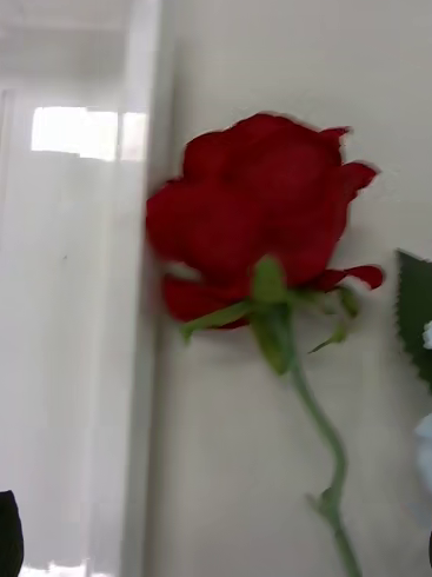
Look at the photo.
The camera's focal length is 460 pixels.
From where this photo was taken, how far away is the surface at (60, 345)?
0.208 meters
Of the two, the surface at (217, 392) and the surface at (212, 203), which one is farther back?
the surface at (217, 392)
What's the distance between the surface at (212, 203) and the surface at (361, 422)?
0.126 meters
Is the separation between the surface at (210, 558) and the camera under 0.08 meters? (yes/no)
no
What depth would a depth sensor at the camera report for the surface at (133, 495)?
0.184 meters
